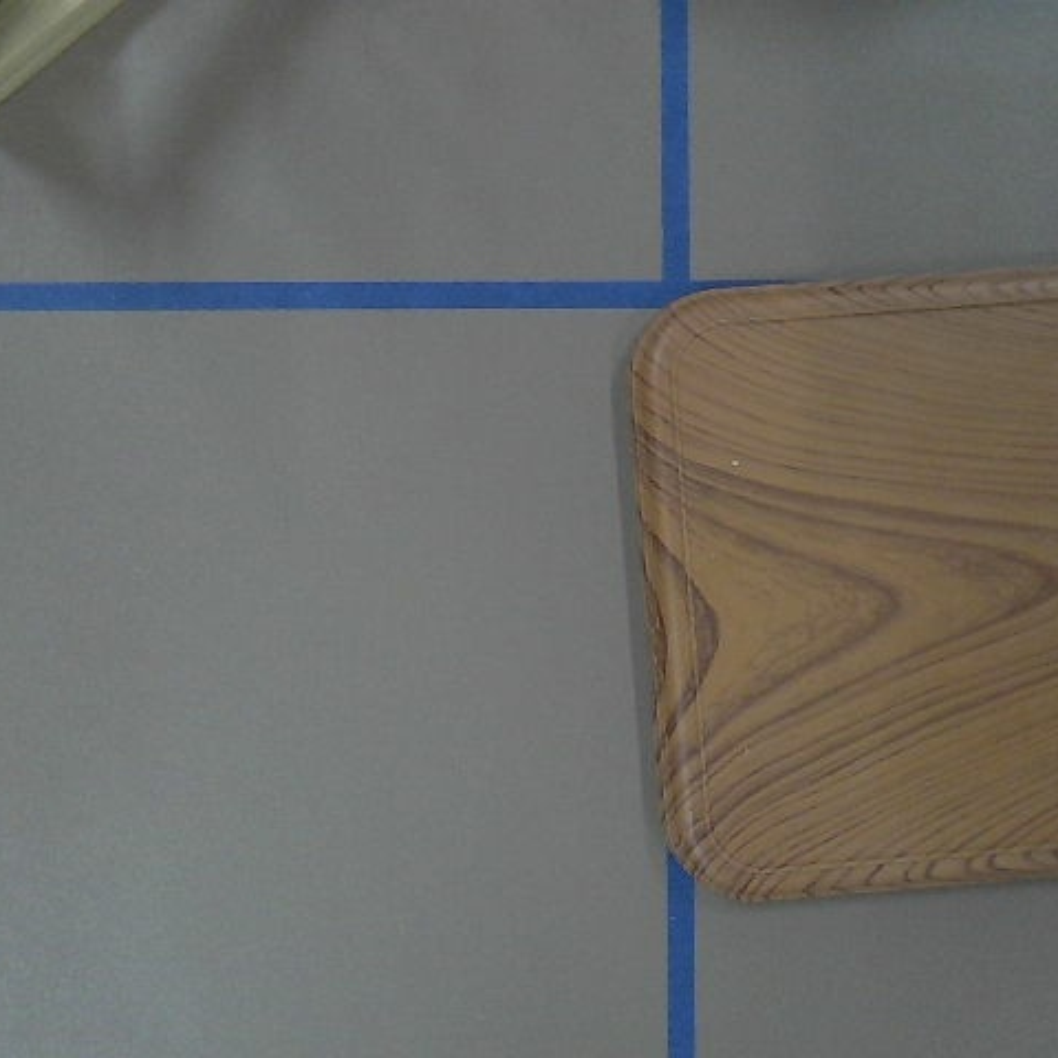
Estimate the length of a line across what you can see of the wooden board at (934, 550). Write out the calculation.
Physical size: about 21.2 cm
Edge pixels: (916, 280), (957, 883)
Size in the image = sqrt((957 - 916)^2 + (883 - 280)^2) = 604 px
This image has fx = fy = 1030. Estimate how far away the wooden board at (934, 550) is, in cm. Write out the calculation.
Depth = focal length * physical size / size in the image = 1030 * 21.2 / 604 = 36.2 cm
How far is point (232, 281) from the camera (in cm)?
36.8
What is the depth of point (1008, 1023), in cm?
36.9
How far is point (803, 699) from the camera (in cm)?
35.7
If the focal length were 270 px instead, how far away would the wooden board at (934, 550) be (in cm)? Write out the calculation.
Depth = focal length * physical size / size in the image = 270 * 21.2 / 604 = 9.5 cm
